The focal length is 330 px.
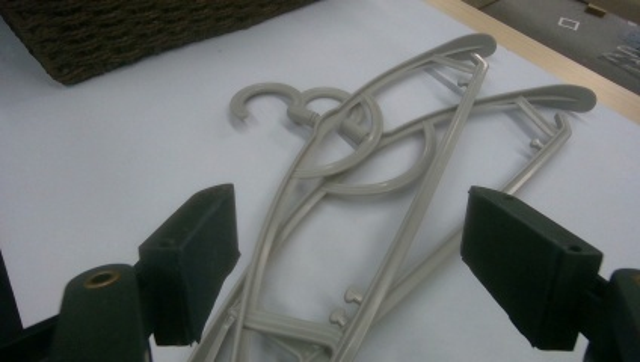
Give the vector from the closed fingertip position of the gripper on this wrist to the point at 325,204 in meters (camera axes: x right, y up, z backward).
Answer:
(-0.004, -0.011, -0.129)

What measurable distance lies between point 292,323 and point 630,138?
35.4cm

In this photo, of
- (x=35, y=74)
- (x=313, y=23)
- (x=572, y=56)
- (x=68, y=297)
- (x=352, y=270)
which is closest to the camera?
(x=68, y=297)

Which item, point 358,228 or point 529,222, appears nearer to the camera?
point 529,222

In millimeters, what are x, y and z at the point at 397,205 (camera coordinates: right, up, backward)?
(59, -19, -246)

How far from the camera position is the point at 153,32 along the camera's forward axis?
309 millimetres

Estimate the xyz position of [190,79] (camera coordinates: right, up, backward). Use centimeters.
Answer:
(-12.2, 9.7, -31.2)

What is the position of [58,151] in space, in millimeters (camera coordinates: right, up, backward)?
(-202, 23, -251)

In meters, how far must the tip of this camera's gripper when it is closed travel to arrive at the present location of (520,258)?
0.054

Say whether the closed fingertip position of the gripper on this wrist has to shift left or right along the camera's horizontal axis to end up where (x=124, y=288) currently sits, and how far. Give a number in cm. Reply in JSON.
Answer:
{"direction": "left", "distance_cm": 4.5}

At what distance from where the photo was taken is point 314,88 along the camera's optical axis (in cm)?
31.4

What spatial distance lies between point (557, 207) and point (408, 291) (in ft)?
0.499

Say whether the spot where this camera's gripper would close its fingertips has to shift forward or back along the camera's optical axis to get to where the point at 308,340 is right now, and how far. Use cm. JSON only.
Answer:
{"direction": "forward", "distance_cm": 5.6}

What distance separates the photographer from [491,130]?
0.985 ft

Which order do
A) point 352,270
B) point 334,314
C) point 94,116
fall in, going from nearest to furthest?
point 334,314 < point 352,270 < point 94,116

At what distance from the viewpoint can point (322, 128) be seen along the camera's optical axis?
0.915 ft

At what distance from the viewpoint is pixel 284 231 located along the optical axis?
0.225 meters

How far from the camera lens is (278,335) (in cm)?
17.8

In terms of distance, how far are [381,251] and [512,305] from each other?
145mm

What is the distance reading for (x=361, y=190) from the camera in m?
0.241

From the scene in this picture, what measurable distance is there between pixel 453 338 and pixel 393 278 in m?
0.051

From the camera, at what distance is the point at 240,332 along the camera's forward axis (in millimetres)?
181

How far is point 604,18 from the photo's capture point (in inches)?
70.16

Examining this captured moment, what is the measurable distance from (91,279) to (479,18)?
0.536 metres

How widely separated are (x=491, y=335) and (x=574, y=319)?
0.493 feet

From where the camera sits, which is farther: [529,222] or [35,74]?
[35,74]
